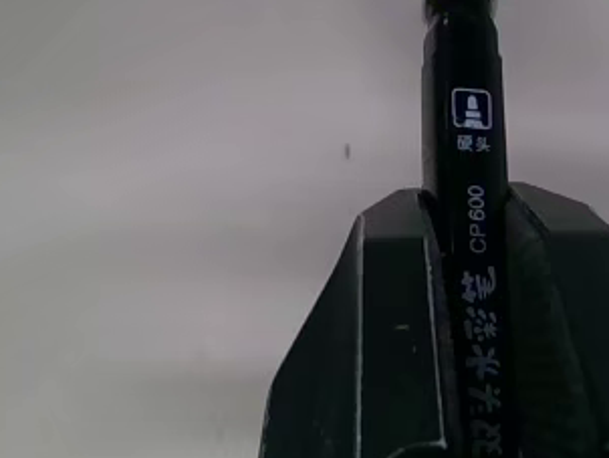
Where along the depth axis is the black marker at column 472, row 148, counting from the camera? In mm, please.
93 millimetres

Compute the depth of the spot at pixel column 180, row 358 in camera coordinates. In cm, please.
18.0 centimetres

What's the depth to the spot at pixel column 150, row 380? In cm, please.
17.7 centimetres

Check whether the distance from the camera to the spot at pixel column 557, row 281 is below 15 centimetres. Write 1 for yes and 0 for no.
1

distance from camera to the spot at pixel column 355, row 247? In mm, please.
80 millimetres

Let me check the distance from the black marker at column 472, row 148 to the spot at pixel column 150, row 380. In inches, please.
4.2 inches

